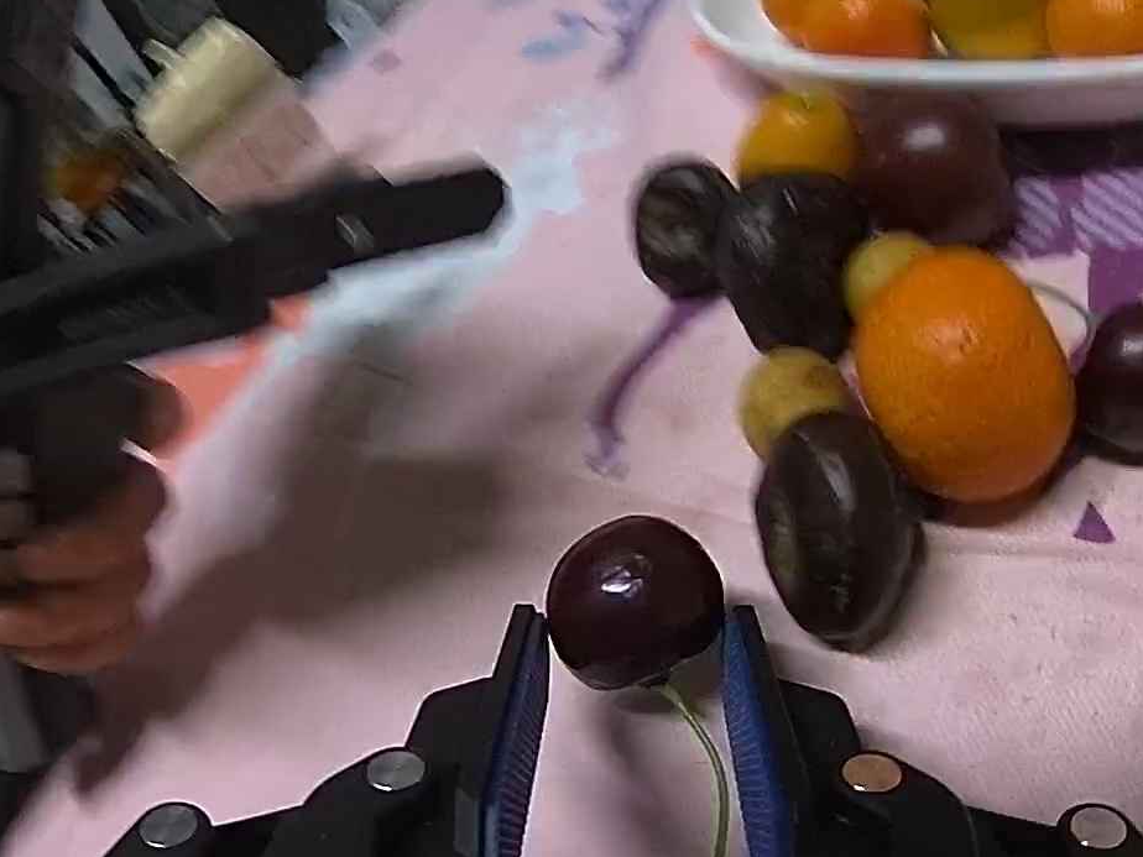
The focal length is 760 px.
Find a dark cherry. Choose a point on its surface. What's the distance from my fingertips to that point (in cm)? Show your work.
Where the fingertips would meet: at (641, 647), depth ≈ 12.9 cm
Dark cherry: at (633, 596), depth ≈ 11.2 cm
Forward = object depth - fingertip depth = 11.2 - 12.9 = -1.7 cm
Right of the fingertips ≈ -0.1 cm
Down from the fingertips ≈ -1.3 cm
Distance = √(forward² + right² + down²) = √((-1.7)² + (-0.1)² + (-1.3)²) = 2.1 cm
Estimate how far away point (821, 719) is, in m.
0.088
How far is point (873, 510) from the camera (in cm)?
11.5
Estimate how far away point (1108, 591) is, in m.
0.113
